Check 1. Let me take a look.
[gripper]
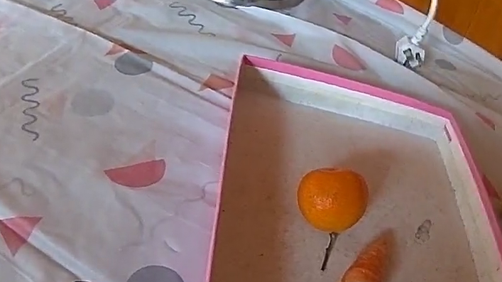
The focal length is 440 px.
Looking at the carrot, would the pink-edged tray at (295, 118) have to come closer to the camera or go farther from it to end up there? Closer
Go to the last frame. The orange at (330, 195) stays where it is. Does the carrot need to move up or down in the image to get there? Up
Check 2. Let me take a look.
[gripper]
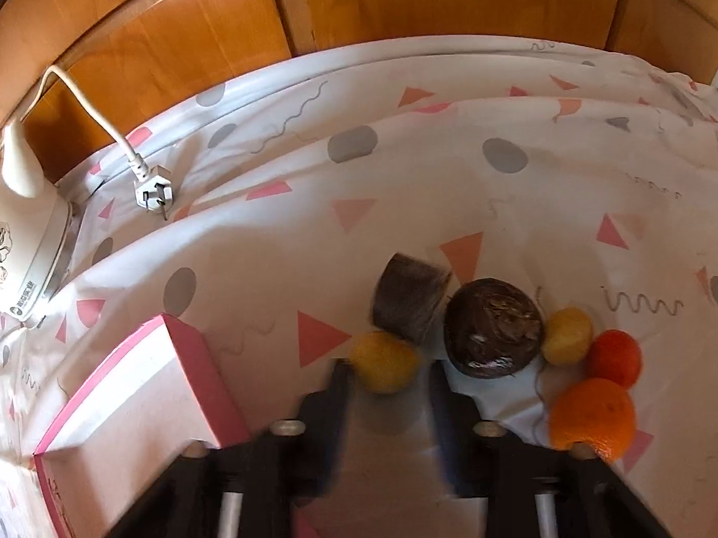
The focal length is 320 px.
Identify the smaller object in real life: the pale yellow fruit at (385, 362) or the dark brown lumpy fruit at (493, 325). The pale yellow fruit
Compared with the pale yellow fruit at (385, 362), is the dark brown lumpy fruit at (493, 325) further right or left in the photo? Right
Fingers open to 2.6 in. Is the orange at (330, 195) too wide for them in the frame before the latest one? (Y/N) N
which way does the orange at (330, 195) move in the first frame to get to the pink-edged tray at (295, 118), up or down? Up
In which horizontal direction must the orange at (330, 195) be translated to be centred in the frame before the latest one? Left
